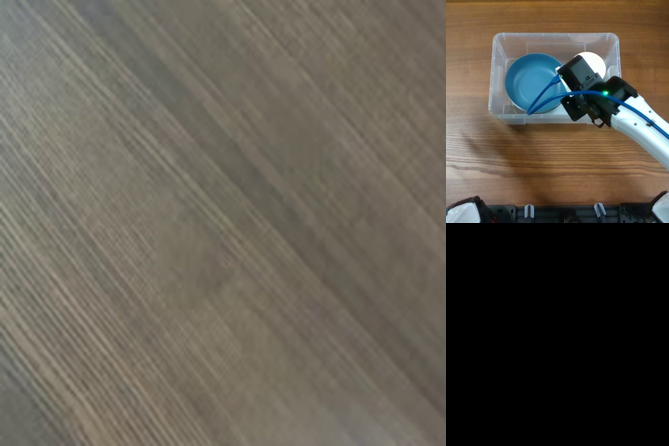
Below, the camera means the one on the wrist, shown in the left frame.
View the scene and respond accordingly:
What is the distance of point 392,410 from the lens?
0.41 m

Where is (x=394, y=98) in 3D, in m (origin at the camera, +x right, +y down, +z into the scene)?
(0.079, -0.061, 0.451)

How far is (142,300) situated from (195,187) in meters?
0.06

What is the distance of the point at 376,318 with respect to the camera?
1.377 feet

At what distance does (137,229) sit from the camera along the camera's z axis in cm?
37.4

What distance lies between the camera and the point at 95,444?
34.7 centimetres

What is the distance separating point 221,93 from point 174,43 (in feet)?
0.10

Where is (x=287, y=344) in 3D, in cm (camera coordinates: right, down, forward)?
(2.5, 5.3, 39.6)

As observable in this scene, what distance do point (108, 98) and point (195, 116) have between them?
4.2 cm

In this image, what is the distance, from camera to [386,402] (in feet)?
1.36

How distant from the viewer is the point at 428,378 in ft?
1.40

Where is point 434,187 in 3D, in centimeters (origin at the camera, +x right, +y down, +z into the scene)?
(9.6, -1.8, 45.0)

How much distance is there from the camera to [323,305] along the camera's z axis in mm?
409

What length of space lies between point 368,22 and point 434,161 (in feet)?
0.25

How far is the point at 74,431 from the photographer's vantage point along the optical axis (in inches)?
13.53

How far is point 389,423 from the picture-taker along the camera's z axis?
411mm

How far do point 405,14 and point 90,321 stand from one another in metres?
0.23
